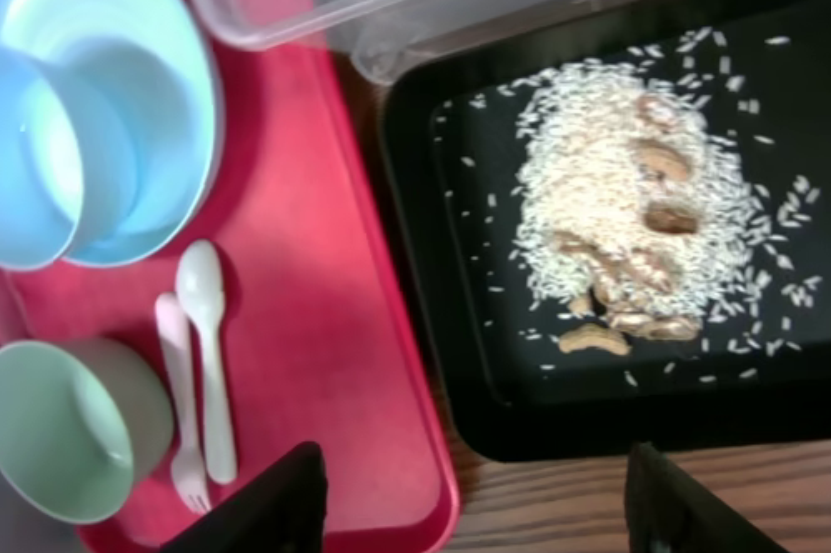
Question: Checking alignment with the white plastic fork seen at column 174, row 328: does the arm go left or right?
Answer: Left, as far as I can tell.

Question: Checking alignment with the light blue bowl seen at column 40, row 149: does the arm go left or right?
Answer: Left, as far as I can tell.

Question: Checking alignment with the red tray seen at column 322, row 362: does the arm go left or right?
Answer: Left, as far as I can tell.

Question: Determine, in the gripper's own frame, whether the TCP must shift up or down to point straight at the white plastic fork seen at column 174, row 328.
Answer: You'd move down.

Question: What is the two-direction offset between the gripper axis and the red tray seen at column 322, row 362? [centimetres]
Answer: It's 9.0 centimetres left and 10.9 centimetres down.

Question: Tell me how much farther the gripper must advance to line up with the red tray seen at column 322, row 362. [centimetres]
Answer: About 19.2 centimetres along the axis.

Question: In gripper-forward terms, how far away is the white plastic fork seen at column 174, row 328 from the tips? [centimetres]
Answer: 21.2 centimetres in the pointing direction.

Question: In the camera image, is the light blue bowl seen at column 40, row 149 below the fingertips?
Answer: No.

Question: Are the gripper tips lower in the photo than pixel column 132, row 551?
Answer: No.

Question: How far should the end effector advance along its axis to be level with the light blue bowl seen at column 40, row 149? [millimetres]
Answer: 256 millimetres.

